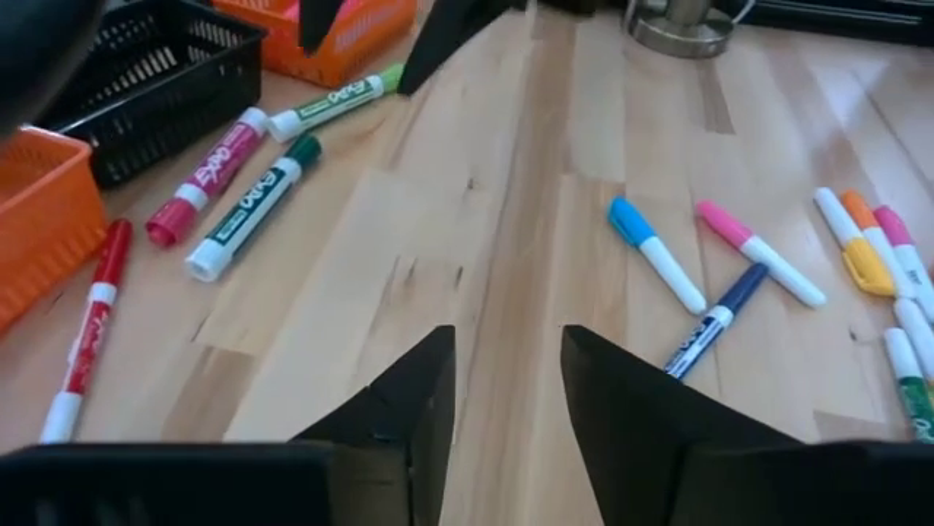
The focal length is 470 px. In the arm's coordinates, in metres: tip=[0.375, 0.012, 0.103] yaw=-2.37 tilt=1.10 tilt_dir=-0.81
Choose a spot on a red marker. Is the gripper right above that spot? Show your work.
Red marker: pixel (82, 357)
Spot straight below the gripper: (494, 502)
Offset right in the picture ≈ -0.187 m
Offset up in the picture ≈ 0.055 m
Picture right, in the arm's axes = (cos(yaw), sin(yaw)) = (cos(-2.37), sin(-2.37)) = (-0.717, -0.697)
Picture up, in the arm's axes = (-sin(yaw), cos(yaw)) = (0.697, -0.717)
Move = offset right · picture right + offset up · picture up = -0.187 · (-0.717, -0.697) + 0.055 · (0.697, -0.717) = (0.172, 0.091) m
Target = tip + move = (0.375, 0.012) + (0.172, 0.091) = (0.547, 0.103) m
Distance to move = √(0.172² + 0.091²) = 0.195 m
Lined up (within 0.02 m)? 0.195 ≥ 0.02, so no
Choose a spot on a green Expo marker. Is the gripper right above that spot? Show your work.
Green Expo marker: pixel (209, 260)
Spot straight below the gripper: (494, 502)
Offset right in the picture ≈ -0.146 m
Offset up in the picture ≈ 0.110 m
Picture right, in the arm's axes = (cos(yaw), sin(yaw)) = (cos(-2.37), sin(-2.37)) = (-0.717, -0.697)
Picture up, in the arm's axes = (-sin(yaw), cos(yaw)) = (0.697, -0.717)
Move = offset right · picture right + offset up · picture up = -0.146 · (-0.717, -0.697) + 0.110 · (0.697, -0.717) = (0.181, 0.023) m
Target = tip + move = (0.375, 0.012) + (0.181, 0.023) = (0.556, 0.035) m
Distance to move = √(0.181² + 0.023²) = 0.182 m
Lined up (within 0.02 m)? 0.182 ≥ 0.02, so no
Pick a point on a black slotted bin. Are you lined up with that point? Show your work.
Black slotted bin: pixel (167, 81)
Spot straight below the gripper: (494, 502)
Offset right in the picture ≈ -0.190 m
Offset up in the picture ≈ 0.212 m
Picture right, in the arm's axes = (cos(yaw), sin(yaw)) = (cos(-2.37), sin(-2.37)) = (-0.717, -0.697)
Picture up, in the arm's axes = (-sin(yaw), cos(yaw)) = (0.697, -0.717)
Move = offset right · picture right + offset up · picture up = -0.190 · (-0.717, -0.697) + 0.212 · (0.697, -0.717) = (0.284, -0.020) m
Target = tip + move = (0.375, 0.012) + (0.284, -0.020) = (0.659, -0.008) m
Distance to move = √(0.284² + (-0.020)²) = 0.285 m
Lined up (within 0.02 m)? 0.285 ≥ 0.02, so no
